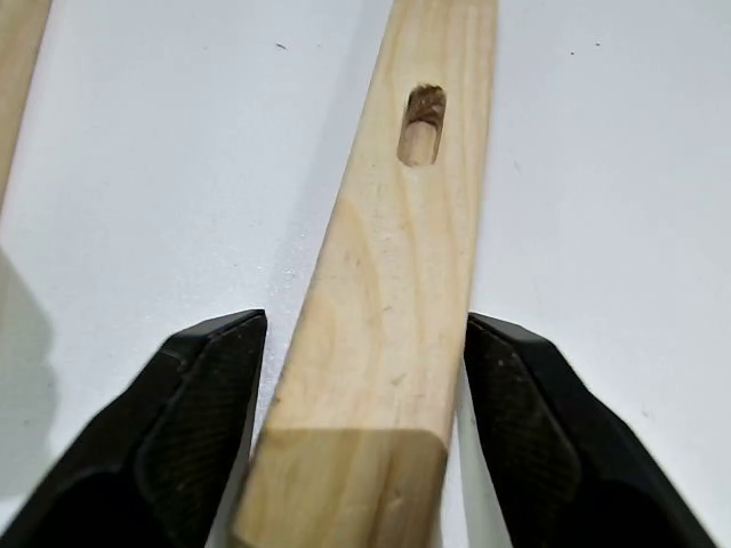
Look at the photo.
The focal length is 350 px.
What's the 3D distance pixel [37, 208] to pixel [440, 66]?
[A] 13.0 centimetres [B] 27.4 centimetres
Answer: A
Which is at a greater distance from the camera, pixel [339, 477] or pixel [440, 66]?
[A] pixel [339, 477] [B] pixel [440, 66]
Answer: B
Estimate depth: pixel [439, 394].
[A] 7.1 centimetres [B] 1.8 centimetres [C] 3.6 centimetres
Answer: A
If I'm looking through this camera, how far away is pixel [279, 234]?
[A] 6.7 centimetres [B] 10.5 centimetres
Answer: B
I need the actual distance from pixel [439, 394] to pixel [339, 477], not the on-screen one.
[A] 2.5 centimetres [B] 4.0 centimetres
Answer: A
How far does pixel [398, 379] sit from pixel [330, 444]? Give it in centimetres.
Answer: 1.8 centimetres
